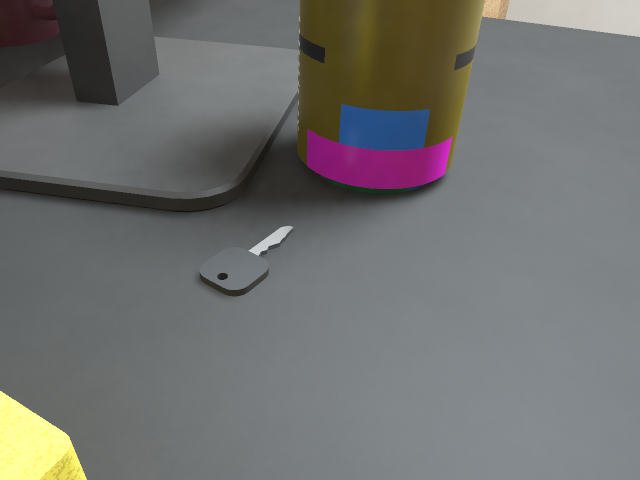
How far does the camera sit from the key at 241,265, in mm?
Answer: 192mm
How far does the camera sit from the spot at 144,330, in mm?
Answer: 168mm
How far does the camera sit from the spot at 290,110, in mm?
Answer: 313mm
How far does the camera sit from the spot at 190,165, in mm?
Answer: 238mm
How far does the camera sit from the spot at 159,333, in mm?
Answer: 168mm
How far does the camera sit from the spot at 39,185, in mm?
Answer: 227mm
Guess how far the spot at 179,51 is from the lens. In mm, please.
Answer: 376mm
